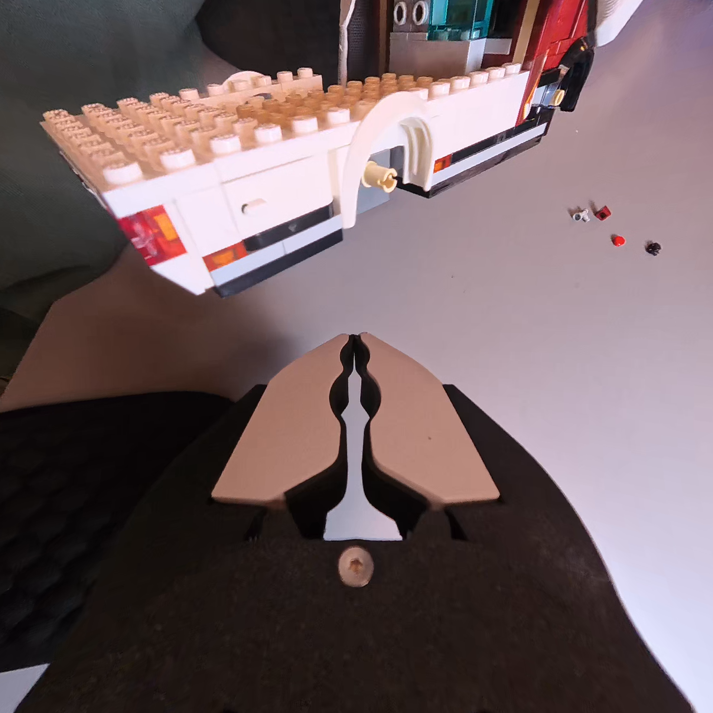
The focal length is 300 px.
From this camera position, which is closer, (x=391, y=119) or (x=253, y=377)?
(x=391, y=119)

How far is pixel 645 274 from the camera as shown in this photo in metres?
0.243

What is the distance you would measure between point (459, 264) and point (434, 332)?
0.060m

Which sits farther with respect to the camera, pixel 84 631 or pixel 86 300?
pixel 86 300

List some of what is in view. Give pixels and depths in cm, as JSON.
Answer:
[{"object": "white table", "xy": [540, 347], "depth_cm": 22.1}]

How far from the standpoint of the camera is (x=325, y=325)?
0.211 meters

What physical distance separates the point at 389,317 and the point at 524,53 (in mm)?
146

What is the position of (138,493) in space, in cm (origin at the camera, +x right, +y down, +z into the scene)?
(-11.7, 7.4, 16.1)

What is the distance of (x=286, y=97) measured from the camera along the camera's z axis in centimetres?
8.4

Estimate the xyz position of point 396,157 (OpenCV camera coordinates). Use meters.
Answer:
(0.011, -0.054, 0.081)

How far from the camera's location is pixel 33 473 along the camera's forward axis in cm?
15.8

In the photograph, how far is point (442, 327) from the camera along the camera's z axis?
218 millimetres

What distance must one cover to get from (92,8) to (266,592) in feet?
0.903

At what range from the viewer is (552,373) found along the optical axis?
21.8 centimetres

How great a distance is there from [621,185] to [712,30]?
24.5cm

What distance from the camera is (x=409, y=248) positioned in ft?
0.753

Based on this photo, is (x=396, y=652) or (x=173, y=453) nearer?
(x=396, y=652)

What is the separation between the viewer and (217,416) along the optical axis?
7.02 inches
